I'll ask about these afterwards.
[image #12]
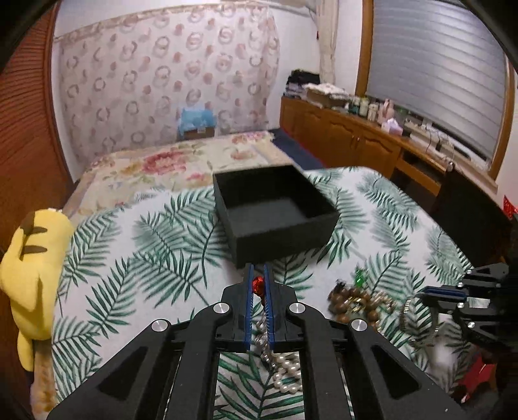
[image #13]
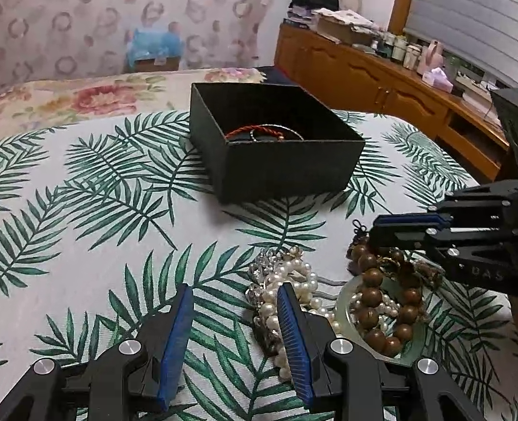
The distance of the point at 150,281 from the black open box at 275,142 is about 12.6 centimeters.
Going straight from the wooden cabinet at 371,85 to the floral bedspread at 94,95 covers 139.0 centimeters.
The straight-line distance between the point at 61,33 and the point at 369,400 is 216.9 centimeters.
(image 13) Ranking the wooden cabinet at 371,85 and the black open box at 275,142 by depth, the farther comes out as the wooden cabinet.
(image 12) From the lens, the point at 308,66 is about 177.6 centimeters away.
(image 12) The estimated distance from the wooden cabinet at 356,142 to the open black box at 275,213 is 138.4 centimeters.
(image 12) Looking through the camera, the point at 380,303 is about 18.9 centimeters away.
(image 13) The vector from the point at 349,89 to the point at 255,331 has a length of 173.3 centimeters.
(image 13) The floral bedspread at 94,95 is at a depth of 98.6 centimeters.
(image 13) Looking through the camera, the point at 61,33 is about 132.2 centimeters away.
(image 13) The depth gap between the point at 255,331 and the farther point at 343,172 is 9.6 centimeters.
